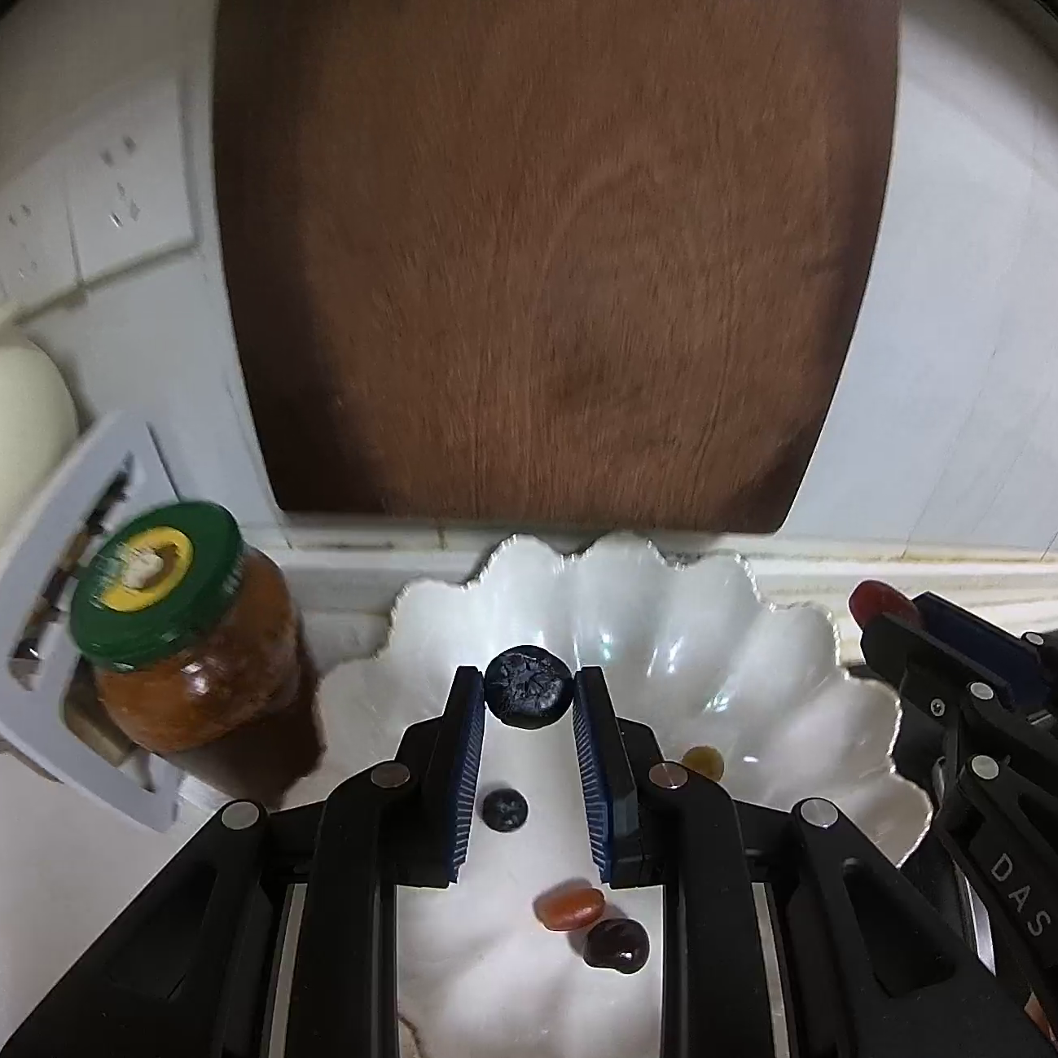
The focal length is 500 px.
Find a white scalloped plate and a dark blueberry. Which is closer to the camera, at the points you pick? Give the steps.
White scalloped plate: at (697, 620), depth ≈ 27.8 cm
Dark blueberry: at (528, 687), depth ≈ 11.8 cm
Comparison: 11.8 < 27.8
Closer: dark blueberry
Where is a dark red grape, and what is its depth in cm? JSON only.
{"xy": [616, 943], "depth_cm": 16.1}
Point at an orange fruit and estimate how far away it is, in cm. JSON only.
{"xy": [571, 906], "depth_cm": 17.9}
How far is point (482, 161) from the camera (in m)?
0.13
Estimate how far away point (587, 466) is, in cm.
22.3
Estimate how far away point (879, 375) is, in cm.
21.4
